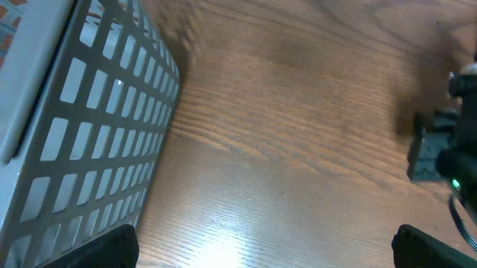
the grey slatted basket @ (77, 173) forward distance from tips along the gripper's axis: 88 mm
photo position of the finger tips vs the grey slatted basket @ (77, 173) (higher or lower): lower
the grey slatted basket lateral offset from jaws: 132 mm to the left
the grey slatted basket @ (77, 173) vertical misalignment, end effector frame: 27 mm down
